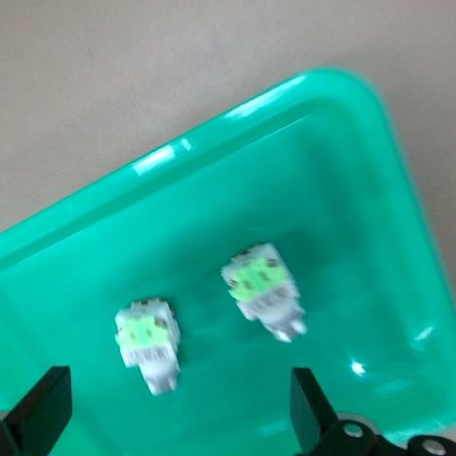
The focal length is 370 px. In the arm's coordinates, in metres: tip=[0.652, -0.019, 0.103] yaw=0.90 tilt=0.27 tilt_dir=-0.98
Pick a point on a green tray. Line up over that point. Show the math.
Green tray: pixel (297, 170)
Going straight down, the gripper lands at: (203, 272)
Gap right in the image ≈ 0.062 m
Gap up in the image ≈ 0.071 m
Image right, in the arm's axes = (cos(yaw), sin(yaw)) = (cos(0.90), sin(0.90)) = (0.622, 0.783)
Image up, in the arm's axes = (-sin(yaw), cos(yaw)) = (-0.783, 0.622)
Move = gap right × image right + gap up × image up = 0.062 × (0.622, 0.783) + 0.071 × (-0.783, 0.622) = (-0.017, 0.093) m
Goal = tip + move = (0.652, -0.019) + (-0.017, 0.093) = (0.635, 0.074) m
Length of the move = √((-0.017)² + 0.093²) = 0.095 m
Lined up before the move (within 0.02 m)? 0.095 ≥ 0.02, so no
